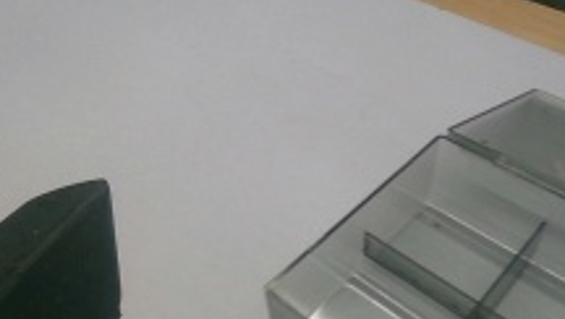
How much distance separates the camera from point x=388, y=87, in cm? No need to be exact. 37 cm.
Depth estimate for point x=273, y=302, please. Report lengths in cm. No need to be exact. 21 cm.
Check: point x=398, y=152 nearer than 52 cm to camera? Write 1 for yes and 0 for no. 1
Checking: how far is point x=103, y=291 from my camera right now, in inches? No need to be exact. 3 in.
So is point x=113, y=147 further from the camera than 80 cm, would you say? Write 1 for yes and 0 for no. 0
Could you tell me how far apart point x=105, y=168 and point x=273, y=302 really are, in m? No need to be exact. 0.16 m.
